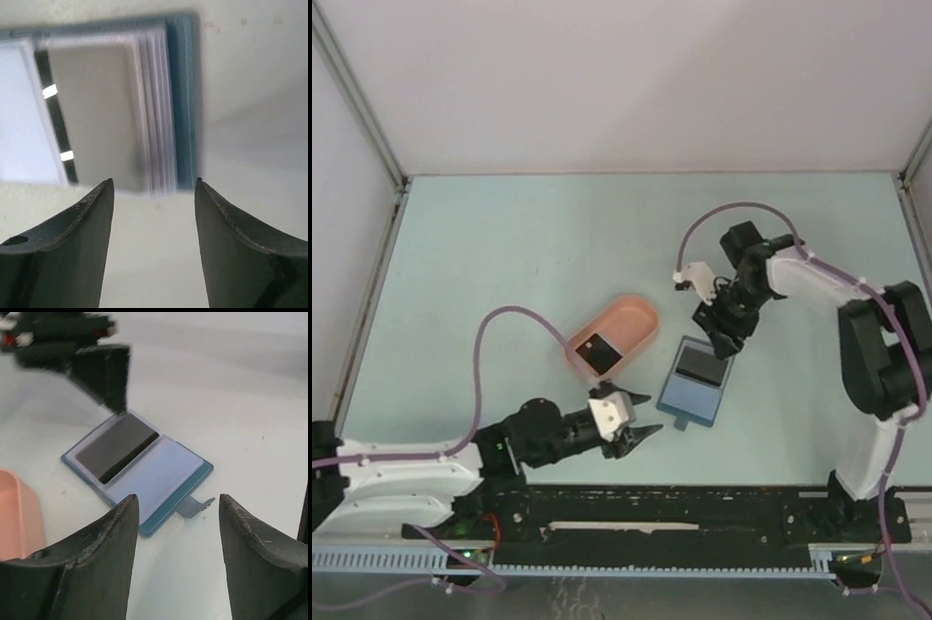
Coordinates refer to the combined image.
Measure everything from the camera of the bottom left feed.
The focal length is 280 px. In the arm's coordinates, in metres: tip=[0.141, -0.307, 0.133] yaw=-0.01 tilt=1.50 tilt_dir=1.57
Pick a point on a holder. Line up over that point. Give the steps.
Holder: at (159, 477)
Where the gripper would land: (196, 565)
Offset right in the picture ≈ -0.037 m
Offset up in the picture ≈ 0.094 m
Picture right, in the arm's axes = (cos(yaw), sin(yaw)) = (cos(-0.01), sin(-0.01)) = (1.000, -0.010)
Picture up, in the arm's axes = (-sin(yaw), cos(yaw)) = (0.010, 1.000)
Move = offset right × picture right + offset up × picture up = -0.037 × (1.000, -0.010) + 0.094 × (0.010, 1.000) = (-0.036, 0.094) m
Target = tip + move = (0.141, -0.307) + (-0.036, 0.094) = (0.105, -0.213) m
Length of the move = √((-0.036)² + 0.094²) = 0.101 m
Lined up before moving (within 0.02 m)? 0.101 ≥ 0.02, so no
